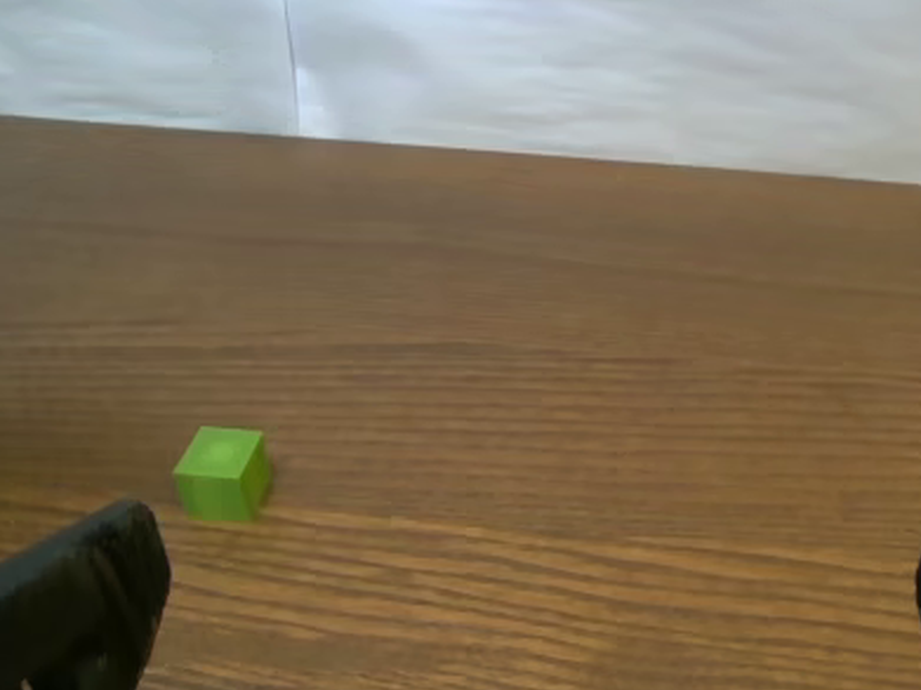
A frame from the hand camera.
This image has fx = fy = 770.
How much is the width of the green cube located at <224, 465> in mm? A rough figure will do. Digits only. 35
